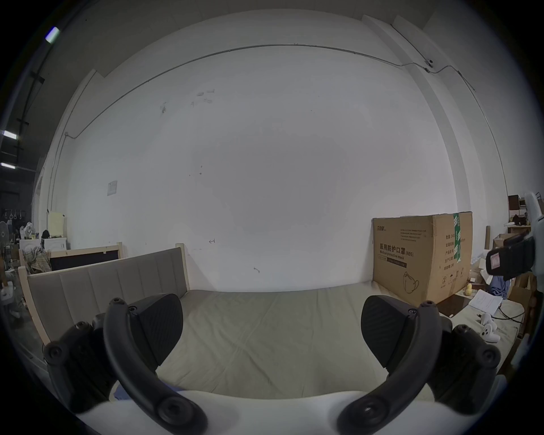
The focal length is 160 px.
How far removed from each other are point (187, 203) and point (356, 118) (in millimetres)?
1643

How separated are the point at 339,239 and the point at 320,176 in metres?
0.495

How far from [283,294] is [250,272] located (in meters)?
0.288

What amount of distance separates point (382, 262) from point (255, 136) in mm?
1380

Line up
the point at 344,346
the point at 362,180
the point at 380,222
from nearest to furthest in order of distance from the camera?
the point at 344,346 < the point at 380,222 < the point at 362,180

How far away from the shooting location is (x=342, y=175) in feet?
3.754

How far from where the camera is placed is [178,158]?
121.2 centimetres

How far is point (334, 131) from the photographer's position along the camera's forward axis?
1.156 m

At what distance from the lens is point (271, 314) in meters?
0.781

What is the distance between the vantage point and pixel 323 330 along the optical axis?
1.941ft

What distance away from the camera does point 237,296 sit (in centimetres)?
103.9

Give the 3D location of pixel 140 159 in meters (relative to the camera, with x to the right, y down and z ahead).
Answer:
(-1.372, -0.607, 1.233)

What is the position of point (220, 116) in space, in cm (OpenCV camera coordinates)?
(-46.3, -90.6, 120.9)

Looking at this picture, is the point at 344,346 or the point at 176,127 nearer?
the point at 344,346

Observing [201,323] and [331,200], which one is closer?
[201,323]

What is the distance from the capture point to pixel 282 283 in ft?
3.726

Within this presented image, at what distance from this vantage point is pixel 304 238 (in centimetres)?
114.4

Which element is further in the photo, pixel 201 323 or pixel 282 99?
pixel 282 99

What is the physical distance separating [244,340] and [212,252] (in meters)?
0.752

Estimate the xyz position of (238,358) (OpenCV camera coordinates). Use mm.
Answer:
(-122, 517, 434)

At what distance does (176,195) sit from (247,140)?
0.744 m

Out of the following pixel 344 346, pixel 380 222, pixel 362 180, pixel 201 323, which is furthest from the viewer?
pixel 362 180

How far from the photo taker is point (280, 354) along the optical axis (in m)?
0.458
